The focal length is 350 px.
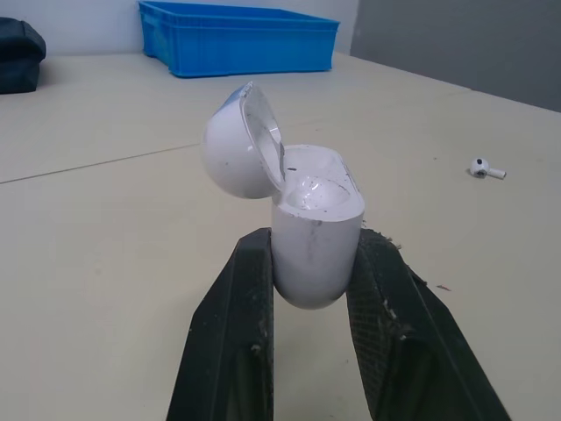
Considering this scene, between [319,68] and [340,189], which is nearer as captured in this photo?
[340,189]

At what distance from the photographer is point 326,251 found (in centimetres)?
7.2

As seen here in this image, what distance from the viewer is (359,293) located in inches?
2.91

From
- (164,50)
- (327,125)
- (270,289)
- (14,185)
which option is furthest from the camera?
(164,50)

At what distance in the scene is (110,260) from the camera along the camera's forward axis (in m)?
0.178

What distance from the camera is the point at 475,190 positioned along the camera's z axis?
0.281m

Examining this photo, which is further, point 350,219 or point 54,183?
point 54,183

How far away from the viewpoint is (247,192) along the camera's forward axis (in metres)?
0.074

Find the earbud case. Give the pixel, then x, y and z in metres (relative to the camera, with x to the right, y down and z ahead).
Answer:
(316, 239), at (0.007, 0.006, 0.071)

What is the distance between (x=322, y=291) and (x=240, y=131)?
0.039m

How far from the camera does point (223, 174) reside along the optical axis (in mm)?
71

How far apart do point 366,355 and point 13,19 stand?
61.8 centimetres

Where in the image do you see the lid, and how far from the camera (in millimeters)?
(241, 146), 68 millimeters

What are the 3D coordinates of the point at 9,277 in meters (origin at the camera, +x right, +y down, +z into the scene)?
(-0.130, 0.033, 0.162)

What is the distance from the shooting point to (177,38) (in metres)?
0.463

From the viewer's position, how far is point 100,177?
0.248 meters

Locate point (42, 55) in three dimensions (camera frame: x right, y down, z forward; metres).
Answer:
(-0.282, -0.179, 0.399)

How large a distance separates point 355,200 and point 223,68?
504 mm

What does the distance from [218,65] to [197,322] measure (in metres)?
0.515
